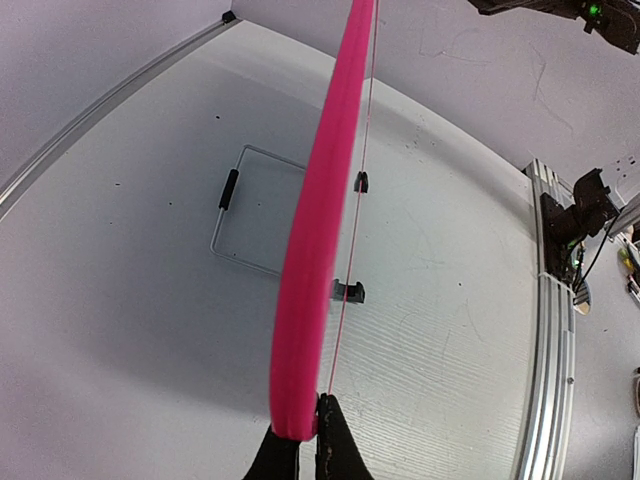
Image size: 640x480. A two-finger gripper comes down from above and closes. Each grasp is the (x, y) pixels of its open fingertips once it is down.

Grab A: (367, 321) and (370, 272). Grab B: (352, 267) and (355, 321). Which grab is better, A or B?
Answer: B

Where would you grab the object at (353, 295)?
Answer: [[354, 276], [354, 311]]

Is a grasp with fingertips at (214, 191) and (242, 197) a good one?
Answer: Yes

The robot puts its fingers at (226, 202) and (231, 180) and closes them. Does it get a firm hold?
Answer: No

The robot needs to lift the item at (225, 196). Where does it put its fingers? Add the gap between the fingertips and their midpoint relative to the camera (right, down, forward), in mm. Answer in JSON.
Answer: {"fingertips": [[216, 188], [242, 194]], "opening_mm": 33, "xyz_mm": [-97, -50, 392]}

